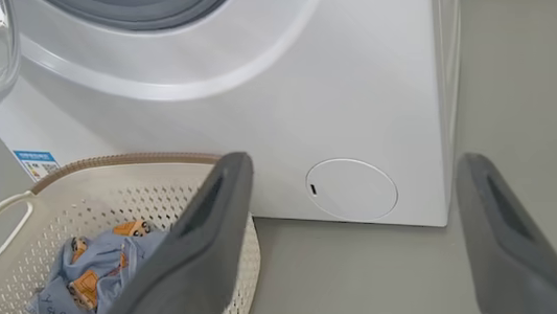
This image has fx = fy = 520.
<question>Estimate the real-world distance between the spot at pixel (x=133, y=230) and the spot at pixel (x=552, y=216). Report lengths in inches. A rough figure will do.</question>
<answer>20</answer>
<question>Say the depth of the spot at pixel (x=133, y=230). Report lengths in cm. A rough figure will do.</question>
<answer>68</answer>
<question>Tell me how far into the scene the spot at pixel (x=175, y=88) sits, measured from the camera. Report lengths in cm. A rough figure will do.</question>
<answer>56</answer>
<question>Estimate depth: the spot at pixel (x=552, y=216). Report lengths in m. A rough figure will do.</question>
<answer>0.58</answer>
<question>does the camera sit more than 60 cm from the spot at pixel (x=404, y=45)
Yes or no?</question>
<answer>No</answer>
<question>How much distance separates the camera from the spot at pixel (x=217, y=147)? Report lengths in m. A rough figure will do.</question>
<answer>0.58</answer>
